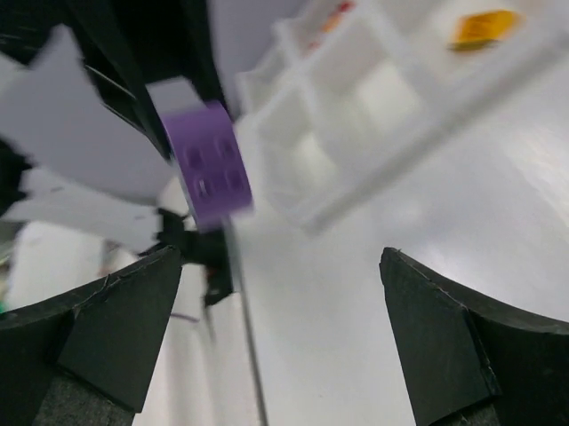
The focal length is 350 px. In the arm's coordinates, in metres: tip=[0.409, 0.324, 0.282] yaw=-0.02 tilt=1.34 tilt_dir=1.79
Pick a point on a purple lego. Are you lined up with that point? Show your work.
Purple lego: pixel (202, 137)
Where the gripper would land if lowered straight down: (486, 303)
Gap right in the picture ≈ -0.029 m
Gap up in the picture ≈ 0.059 m
Picture right, in the arm's axes = (cos(yaw), sin(yaw)) = (cos(-0.02), sin(-0.02)) = (1.000, -0.020)
Picture up, in the arm's axes = (-sin(yaw), cos(yaw)) = (0.020, 1.000)
Move = gap right × picture right + gap up × picture up = -0.029 × (1.000, -0.020) + 0.059 × (0.020, 1.000) = (-0.028, 0.060) m
Goal = tip + move = (0.409, 0.324) + (-0.028, 0.060) = (0.381, 0.384) m
Length of the move = √((-0.028)² + 0.060²) = 0.066 m
Lined up (within 0.02 m)? 0.066 ≥ 0.02, so no
